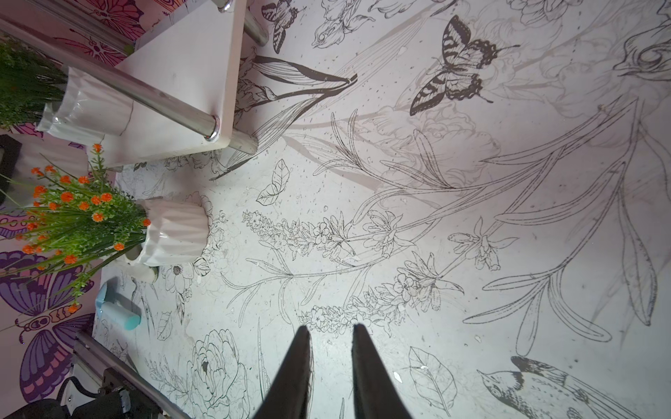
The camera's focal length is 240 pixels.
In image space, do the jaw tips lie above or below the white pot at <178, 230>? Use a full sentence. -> In the shot, the jaw tips are below the white pot at <178, 230>.
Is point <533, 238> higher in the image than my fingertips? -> Yes.
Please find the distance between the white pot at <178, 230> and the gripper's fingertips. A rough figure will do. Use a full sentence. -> The Euclidean distance from the gripper fingertips to the white pot at <178, 230> is 32 centimetres.
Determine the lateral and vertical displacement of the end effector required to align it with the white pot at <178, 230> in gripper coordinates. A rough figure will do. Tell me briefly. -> The gripper should go 21 centimetres left and 9 centimetres down.
